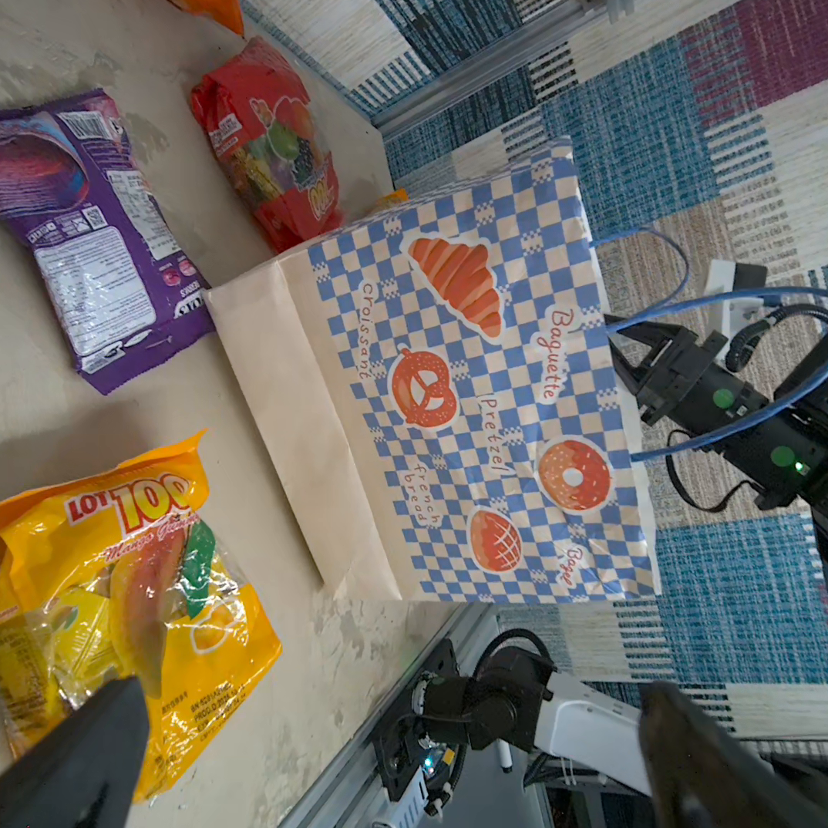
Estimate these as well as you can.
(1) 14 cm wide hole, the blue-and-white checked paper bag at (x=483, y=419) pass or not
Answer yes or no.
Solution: No.
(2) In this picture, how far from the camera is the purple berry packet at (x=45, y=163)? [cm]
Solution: ~30.6 cm.
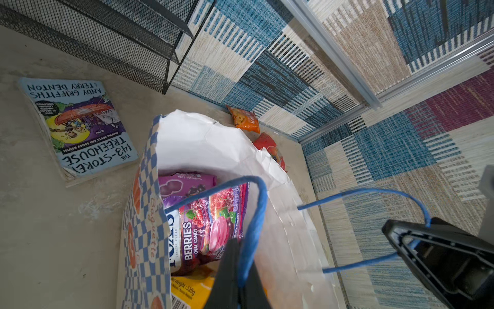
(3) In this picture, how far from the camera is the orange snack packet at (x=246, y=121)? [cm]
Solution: ~65.1 cm.
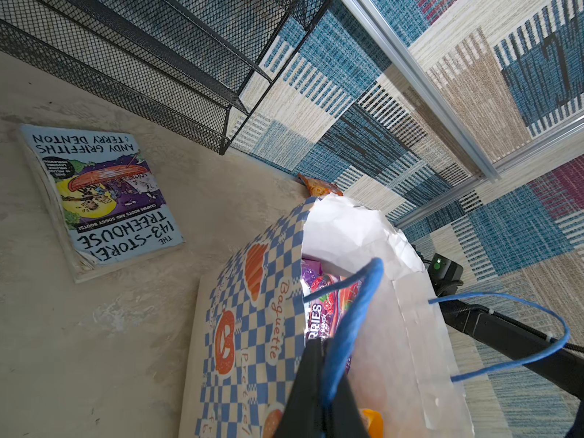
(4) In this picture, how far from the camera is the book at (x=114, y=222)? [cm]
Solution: ~32.9 cm.
